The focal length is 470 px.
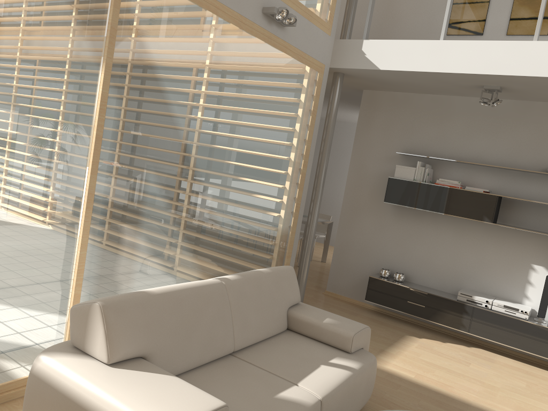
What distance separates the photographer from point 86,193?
290 cm

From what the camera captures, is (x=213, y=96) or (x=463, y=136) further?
(x=463, y=136)

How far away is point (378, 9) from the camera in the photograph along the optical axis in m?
5.97

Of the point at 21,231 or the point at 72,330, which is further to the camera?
the point at 21,231

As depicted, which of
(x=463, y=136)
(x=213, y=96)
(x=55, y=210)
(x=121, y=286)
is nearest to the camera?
(x=55, y=210)

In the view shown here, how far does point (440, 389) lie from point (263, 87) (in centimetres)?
295

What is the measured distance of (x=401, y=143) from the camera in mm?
5789

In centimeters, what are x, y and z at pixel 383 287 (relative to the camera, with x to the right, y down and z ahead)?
(129, 96, 558)

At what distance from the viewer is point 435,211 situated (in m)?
5.27

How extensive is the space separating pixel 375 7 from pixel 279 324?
446 centimetres

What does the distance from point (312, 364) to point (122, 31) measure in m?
2.34

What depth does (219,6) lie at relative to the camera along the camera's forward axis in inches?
139

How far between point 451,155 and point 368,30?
1.72 metres

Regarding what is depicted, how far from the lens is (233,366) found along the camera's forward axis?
269 cm

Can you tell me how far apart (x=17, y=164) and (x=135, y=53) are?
3.27ft

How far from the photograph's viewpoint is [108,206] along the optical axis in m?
3.05

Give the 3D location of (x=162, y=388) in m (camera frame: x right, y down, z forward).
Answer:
(-0.48, 0.78, 2.02)

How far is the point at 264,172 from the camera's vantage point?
4.45 m

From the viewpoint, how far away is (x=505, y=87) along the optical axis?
4637mm

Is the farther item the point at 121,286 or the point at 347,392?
the point at 121,286

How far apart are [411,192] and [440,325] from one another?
1.59 meters

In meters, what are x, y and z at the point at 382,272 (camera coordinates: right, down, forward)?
(1.30, 0.81, 5.70)

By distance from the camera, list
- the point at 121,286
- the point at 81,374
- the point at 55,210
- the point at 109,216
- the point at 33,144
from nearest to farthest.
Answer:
the point at 81,374 → the point at 33,144 → the point at 55,210 → the point at 109,216 → the point at 121,286
